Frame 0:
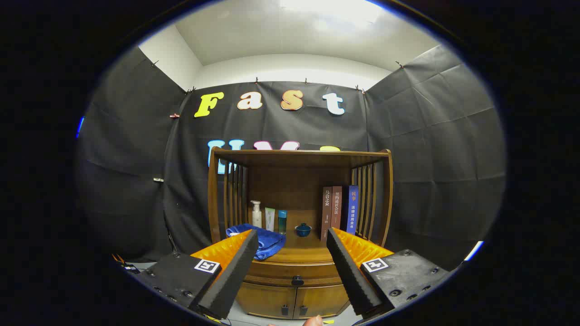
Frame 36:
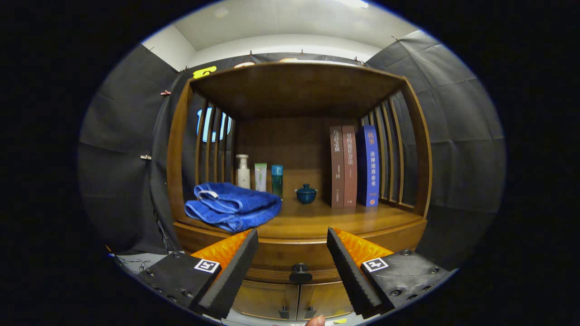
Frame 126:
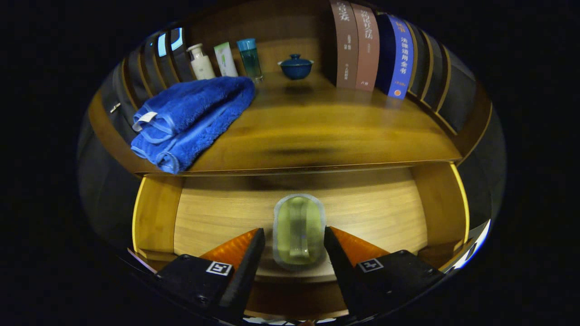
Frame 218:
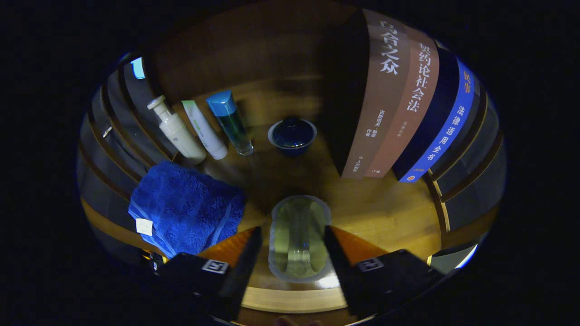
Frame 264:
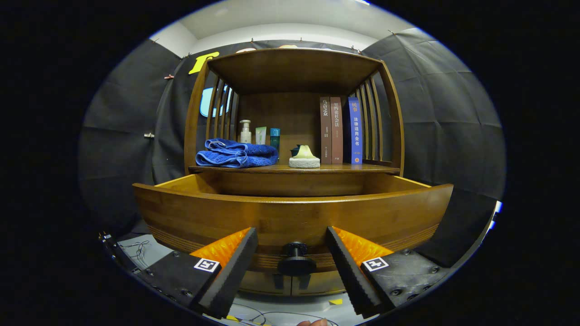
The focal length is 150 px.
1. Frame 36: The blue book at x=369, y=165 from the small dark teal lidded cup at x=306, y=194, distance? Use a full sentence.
Between the blue book at x=369, y=165 and the small dark teal lidded cup at x=306, y=194, the distance is 8.2 in.
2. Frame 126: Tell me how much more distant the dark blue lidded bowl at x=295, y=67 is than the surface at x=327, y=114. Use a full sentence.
The camera's distance to the dark blue lidded bowl at x=295, y=67 is greater than its distance to the surface at x=327, y=114 by 1.9 in.
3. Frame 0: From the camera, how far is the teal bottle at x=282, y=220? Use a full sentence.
The camera is separated from the teal bottle at x=282, y=220 by 24.0 in.
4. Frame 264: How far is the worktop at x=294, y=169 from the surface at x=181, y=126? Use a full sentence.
The worktop at x=294, y=169 and the surface at x=181, y=126 are 43.4 in apart.
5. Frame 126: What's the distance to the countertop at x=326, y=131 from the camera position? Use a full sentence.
The distance from the camera to the countertop at x=326, y=131 is 6.0 in.
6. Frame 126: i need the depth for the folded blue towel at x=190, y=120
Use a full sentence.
Along the camera's viewing axis, the folded blue towel at x=190, y=120 is 4.9 in out.
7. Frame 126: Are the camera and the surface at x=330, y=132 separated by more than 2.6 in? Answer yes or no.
yes
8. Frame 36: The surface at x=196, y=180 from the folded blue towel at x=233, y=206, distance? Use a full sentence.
Measured point to point, the surface at x=196, y=180 and the folded blue towel at x=233, y=206 are 6.1 in apart.
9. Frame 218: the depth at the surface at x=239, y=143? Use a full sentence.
The surface at x=239, y=143 appears at a camera distance of 9.4 in.
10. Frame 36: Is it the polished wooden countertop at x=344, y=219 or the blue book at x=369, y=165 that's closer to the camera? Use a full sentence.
Between the polished wooden countertop at x=344, y=219 and the blue book at x=369, y=165, the one closer to the camera is the polished wooden countertop.
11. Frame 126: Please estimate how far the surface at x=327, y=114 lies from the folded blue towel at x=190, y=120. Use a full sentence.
A string stretched from the surface at x=327, y=114 to the folded blue towel at x=190, y=120 would measure 6.4 in.
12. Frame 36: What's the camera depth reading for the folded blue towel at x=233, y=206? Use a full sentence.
The folded blue towel at x=233, y=206 lies at roughly 10.1 in from the camera.
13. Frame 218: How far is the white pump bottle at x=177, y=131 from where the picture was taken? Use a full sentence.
The white pump bottle at x=177, y=131 has a depth from the camera of 7.5 in.
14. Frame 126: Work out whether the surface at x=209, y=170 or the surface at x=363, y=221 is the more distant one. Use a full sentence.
Ranking the surface at x=209, y=170 and the surface at x=363, y=221 by depth, the farther comes out as the surface at x=363, y=221.
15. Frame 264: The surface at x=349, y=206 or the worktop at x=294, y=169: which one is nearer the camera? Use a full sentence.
Between the surface at x=349, y=206 and the worktop at x=294, y=169, the one closer to the camera is the surface at x=349, y=206.
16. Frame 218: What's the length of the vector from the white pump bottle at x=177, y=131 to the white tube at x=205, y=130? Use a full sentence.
The real-world distance between the white pump bottle at x=177, y=131 and the white tube at x=205, y=130 is approximately 2.2 in.
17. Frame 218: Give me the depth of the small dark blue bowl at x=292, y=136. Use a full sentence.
The estimated depth of the small dark blue bowl at x=292, y=136 from the camera is 8.5 in.
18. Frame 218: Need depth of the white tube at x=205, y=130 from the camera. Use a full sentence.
Seen from the camera, the white tube at x=205, y=130 lies at a depth of 8.0 in.
